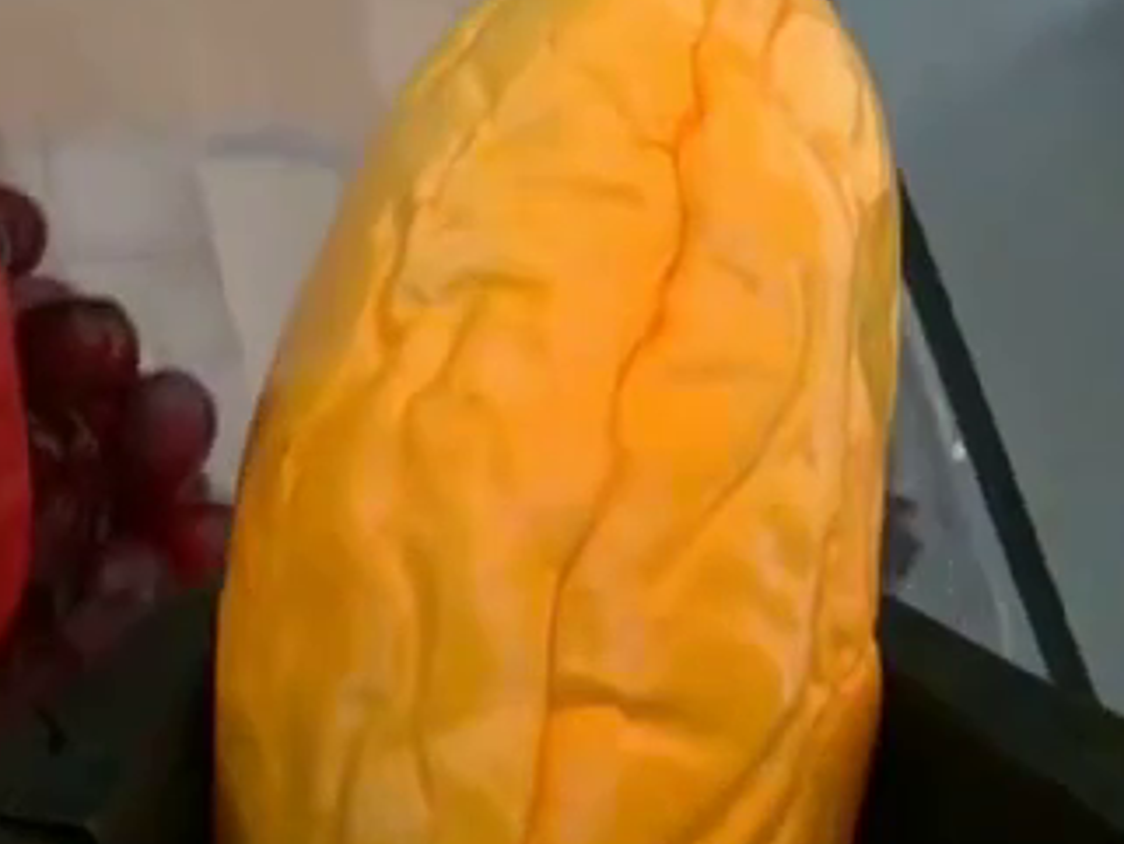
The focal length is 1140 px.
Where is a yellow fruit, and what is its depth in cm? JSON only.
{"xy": [551, 684], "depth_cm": 6.3}
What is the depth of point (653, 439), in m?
0.07
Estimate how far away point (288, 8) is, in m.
0.26
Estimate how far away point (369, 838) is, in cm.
6.4
